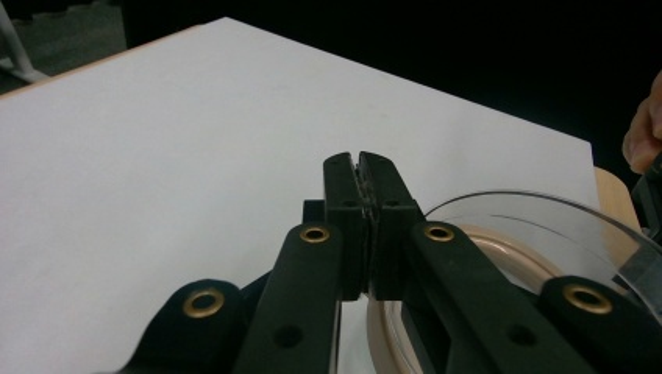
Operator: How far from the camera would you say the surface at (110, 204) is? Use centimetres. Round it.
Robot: 23 centimetres.
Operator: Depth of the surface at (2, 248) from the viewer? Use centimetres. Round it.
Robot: 19 centimetres.
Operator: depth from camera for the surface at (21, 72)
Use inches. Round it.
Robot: 55 inches.
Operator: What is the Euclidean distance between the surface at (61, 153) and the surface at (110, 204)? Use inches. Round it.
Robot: 3 inches.
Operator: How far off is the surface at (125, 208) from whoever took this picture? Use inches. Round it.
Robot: 9 inches.
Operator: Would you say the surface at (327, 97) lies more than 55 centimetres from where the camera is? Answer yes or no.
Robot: No.
